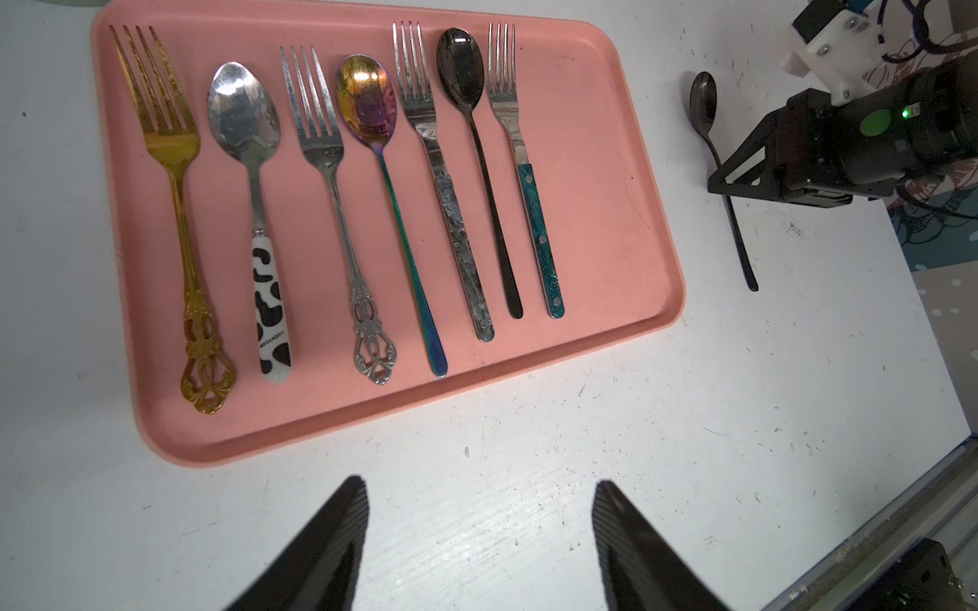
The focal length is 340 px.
What direction, left or right, puts the gripper in line with the pink tray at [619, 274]?
Answer:
right
How far are you from the iridescent spoon at [364, 92]? Measure from the fingertips.
Answer:
24.3 cm
Quick one: in the hand's frame, is the black spoon at [704, 85] up or down from the tool line, and how far?
Answer:
up: 11.1 cm
Determine, in the wrist camera frame, whether the TCP must shift up or down to point straight at the gold fork at [171, 138].
Answer:
up
how much the gripper must go left-right, up-down and front-back for touching the silver fork at [321, 145]?
Answer:
left: 11.0 cm, up: 7.0 cm and forward: 19.0 cm
